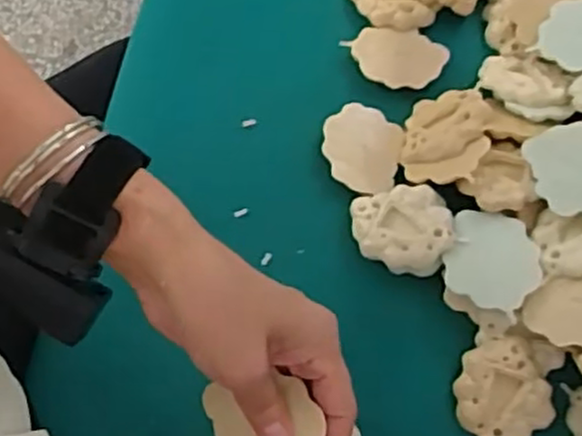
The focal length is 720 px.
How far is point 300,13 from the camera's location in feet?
1.782

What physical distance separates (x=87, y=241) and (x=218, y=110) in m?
0.222

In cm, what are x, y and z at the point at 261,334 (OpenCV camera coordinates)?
(-1.3, 5.0, 30.8)

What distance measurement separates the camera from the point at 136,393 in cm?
44.8

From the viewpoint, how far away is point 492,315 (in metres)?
0.463

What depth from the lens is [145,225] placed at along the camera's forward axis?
30.5 centimetres

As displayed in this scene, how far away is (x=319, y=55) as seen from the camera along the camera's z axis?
20.71 inches

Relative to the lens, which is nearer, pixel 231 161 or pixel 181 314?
pixel 181 314

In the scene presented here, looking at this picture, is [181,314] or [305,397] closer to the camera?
[181,314]

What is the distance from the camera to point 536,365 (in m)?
0.448

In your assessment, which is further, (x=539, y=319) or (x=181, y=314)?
(x=539, y=319)

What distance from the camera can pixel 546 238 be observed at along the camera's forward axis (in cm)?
45.9

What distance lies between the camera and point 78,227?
12.03 inches

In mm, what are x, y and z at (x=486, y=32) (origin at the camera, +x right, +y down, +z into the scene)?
(147, -139, 547)

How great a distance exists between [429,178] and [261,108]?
0.127 metres

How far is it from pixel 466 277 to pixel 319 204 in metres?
0.107

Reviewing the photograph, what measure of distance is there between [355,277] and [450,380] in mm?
88

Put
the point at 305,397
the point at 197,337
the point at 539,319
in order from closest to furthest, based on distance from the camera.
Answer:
the point at 197,337 < the point at 305,397 < the point at 539,319

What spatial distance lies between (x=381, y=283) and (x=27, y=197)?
9.64 inches

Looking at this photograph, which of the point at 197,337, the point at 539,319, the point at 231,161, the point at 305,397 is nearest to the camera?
the point at 197,337

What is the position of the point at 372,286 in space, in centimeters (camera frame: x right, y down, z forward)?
(5.3, 4.5, 47.3)

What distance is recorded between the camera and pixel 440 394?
1.496 ft

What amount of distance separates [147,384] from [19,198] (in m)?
0.182
